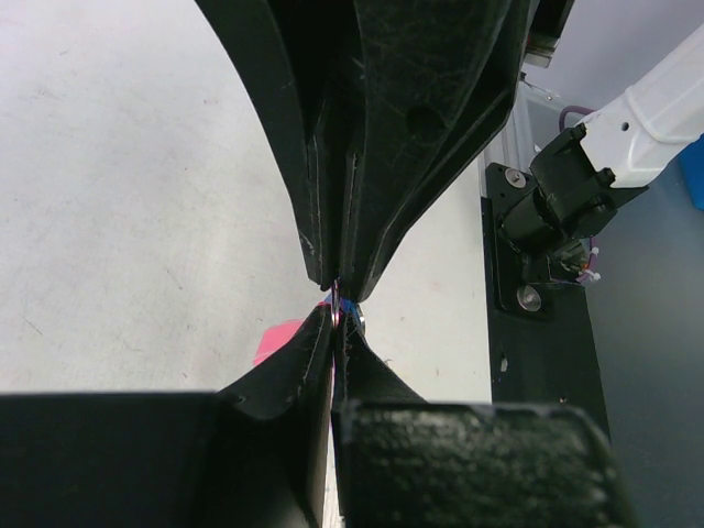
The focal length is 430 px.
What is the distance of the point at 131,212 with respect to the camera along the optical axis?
362 mm

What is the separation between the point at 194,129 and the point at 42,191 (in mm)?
142

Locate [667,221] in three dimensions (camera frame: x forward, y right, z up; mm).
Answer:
(610, 453, 68)

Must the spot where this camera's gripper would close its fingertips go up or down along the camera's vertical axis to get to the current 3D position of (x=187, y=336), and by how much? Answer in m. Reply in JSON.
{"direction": "down", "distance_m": 0.035}

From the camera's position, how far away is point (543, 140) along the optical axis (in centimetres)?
59.9

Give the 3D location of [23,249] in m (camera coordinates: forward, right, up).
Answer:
(0.322, -0.246, 0.015)

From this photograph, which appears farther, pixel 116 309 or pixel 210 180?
pixel 210 180

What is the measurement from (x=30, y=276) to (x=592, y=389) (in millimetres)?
512

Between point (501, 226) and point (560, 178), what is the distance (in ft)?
0.351

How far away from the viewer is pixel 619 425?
0.430 metres

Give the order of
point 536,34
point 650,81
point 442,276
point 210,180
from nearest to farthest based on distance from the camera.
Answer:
1. point 536,34
2. point 650,81
3. point 210,180
4. point 442,276

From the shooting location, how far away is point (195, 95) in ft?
1.434

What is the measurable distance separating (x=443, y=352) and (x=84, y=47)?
0.456 meters

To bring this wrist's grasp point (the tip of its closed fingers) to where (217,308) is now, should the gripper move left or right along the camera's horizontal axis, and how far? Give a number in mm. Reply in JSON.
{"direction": "left", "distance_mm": 102}

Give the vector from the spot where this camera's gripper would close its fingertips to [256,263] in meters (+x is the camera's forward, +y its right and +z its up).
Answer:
(0.229, -0.076, 0.022)

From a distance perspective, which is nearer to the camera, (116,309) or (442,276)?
(116,309)

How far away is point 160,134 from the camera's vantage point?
40.4 centimetres

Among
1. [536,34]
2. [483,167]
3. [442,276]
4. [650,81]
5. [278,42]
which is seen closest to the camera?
[278,42]

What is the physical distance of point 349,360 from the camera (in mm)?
96

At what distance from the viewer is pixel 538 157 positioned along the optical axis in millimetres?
405

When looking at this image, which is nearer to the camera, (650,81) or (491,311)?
(650,81)

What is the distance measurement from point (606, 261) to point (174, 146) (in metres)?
0.510

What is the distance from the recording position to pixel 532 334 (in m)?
0.443

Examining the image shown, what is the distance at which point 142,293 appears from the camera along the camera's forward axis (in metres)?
0.337

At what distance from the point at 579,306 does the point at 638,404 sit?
11.5cm

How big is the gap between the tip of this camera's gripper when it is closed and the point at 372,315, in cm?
24.7

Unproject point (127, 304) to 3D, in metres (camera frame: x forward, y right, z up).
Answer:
(0.329, -0.171, -0.027)
